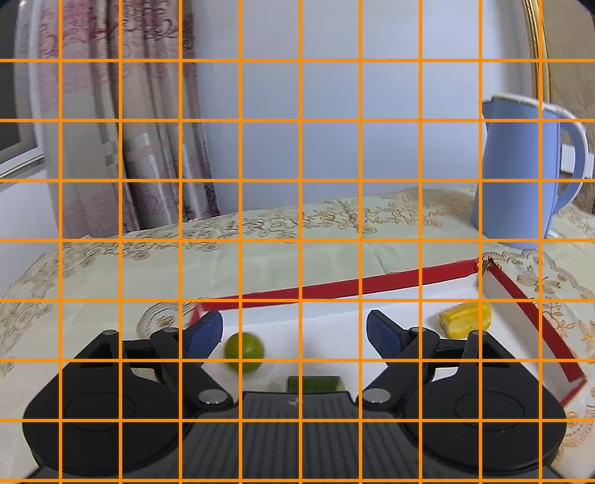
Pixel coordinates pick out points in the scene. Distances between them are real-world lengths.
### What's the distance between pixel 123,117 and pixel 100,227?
12.4in

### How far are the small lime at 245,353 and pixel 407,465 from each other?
7.0in

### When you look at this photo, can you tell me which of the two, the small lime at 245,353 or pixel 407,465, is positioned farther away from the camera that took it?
the small lime at 245,353

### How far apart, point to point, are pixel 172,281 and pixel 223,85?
37.9in

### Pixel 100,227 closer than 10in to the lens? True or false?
false

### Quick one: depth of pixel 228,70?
36.9in

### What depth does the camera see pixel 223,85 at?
38.3in

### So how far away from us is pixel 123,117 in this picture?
23.9in

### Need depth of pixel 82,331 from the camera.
10.0in

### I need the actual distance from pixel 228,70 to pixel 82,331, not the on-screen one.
41.9in

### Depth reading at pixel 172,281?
13.2in

